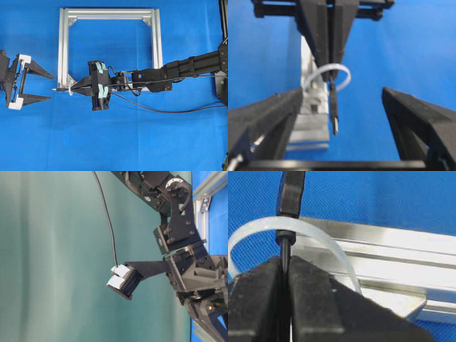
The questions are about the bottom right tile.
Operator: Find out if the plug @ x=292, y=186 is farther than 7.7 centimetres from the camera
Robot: yes
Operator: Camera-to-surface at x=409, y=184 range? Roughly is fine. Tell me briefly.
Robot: 29 centimetres from the camera.
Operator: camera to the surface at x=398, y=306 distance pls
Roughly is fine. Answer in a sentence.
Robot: I'd estimate 21 centimetres.
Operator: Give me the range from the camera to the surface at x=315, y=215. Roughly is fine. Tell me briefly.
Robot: Somewhere near 26 centimetres.
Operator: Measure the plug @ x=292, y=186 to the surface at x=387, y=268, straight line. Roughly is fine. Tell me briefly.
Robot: About 6 centimetres apart.
